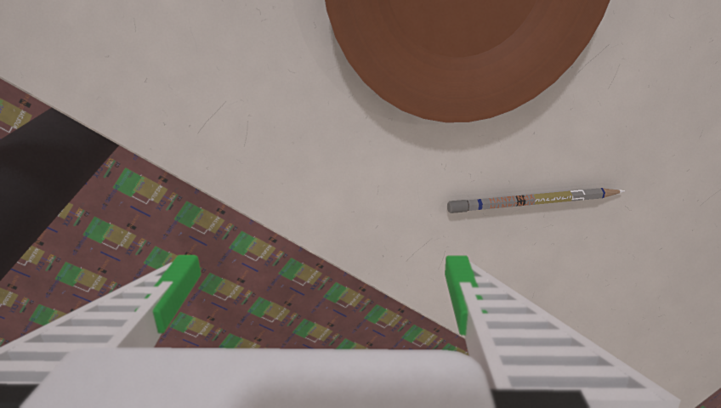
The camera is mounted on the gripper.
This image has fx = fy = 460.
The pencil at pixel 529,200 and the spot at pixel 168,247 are 112.5 centimetres apart.
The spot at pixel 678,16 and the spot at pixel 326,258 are 26.9 centimetres apart.
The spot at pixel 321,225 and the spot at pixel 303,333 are 122.2 centimetres apart.
